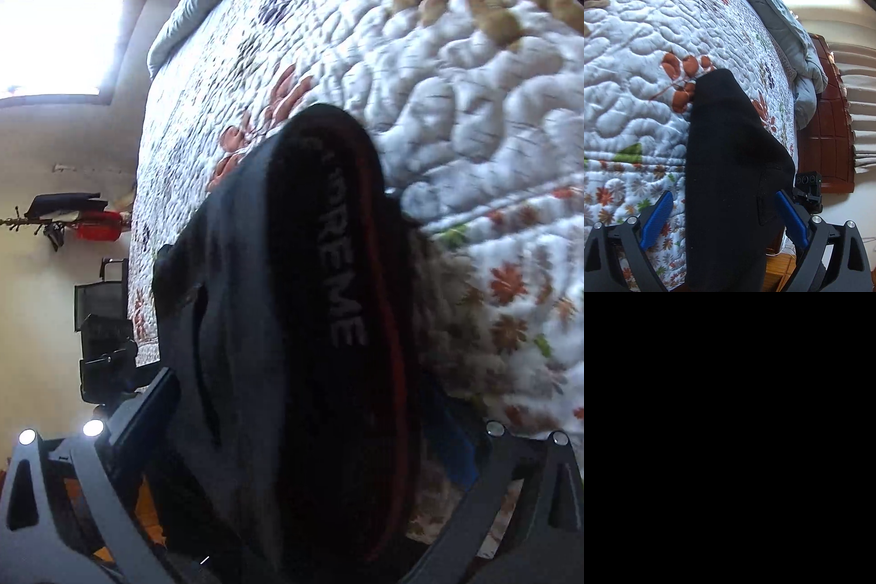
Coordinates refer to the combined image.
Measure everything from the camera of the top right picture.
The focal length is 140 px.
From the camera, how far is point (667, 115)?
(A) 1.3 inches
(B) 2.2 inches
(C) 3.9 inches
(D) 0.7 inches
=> C
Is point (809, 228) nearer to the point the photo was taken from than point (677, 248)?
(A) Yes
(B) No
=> A
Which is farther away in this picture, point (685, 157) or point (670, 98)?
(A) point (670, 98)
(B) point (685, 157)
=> B
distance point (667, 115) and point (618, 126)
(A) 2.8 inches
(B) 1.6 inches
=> B
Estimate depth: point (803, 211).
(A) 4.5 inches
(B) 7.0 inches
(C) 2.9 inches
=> C
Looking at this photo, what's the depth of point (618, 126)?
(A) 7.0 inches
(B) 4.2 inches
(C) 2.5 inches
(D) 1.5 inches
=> C
